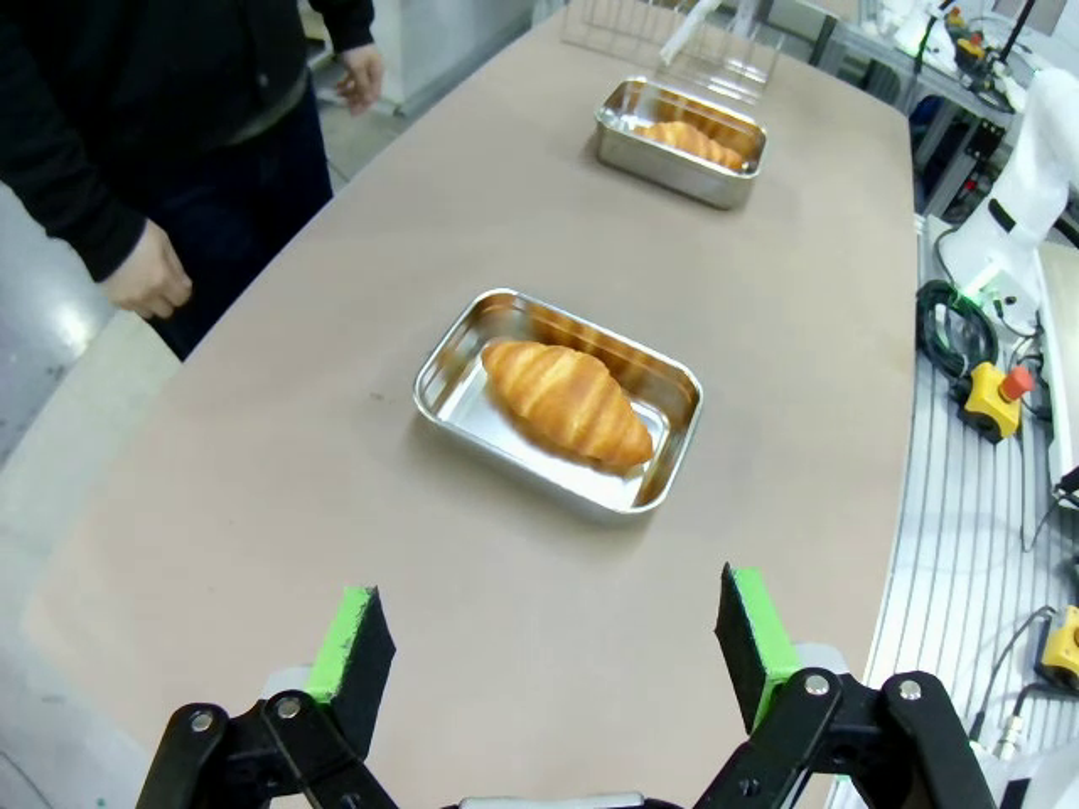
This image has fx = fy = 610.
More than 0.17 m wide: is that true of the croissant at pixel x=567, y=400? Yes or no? no
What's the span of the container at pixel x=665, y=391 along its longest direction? around 0.200 m
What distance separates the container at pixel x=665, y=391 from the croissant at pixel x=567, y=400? Around 0.087 m.
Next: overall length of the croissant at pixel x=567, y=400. My estimate is 0.143 m.
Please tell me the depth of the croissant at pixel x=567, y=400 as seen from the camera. It's about 0.435 m away.
